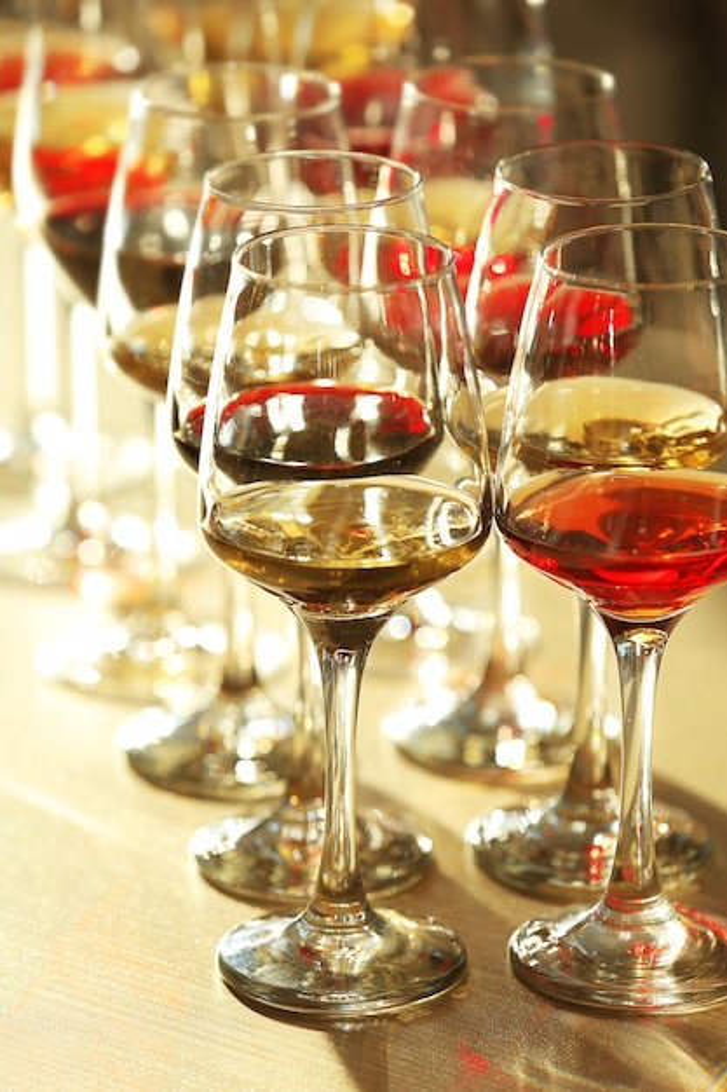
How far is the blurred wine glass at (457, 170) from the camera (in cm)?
138.3
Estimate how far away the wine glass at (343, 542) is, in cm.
117.1
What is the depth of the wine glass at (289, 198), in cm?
128.4
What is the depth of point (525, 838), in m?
1.29
